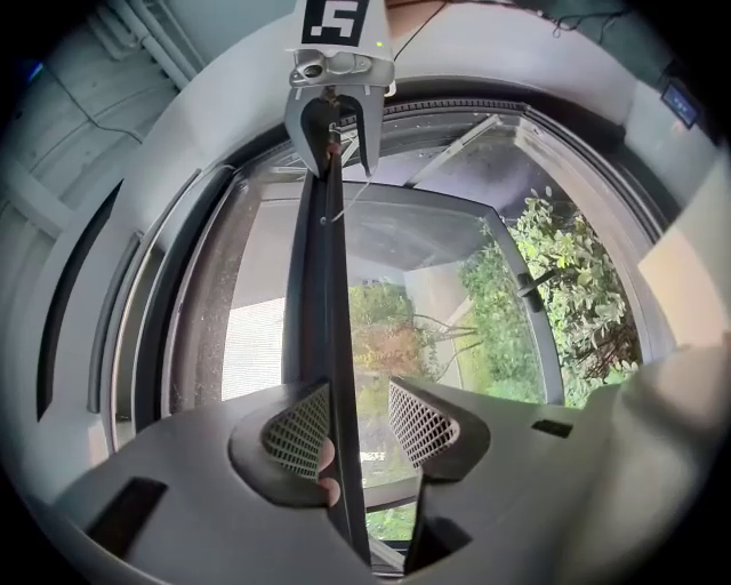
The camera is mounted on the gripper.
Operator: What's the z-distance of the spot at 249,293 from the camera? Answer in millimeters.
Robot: Roughly 299 millimeters.
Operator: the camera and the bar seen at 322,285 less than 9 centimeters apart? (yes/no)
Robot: No.
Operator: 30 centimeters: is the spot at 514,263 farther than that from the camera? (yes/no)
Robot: Yes.
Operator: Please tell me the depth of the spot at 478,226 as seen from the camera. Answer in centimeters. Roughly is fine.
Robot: Roughly 54 centimeters.
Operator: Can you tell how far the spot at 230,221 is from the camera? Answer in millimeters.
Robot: Roughly 301 millimeters.
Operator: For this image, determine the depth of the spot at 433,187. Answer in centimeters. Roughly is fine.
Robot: Roughly 50 centimeters.
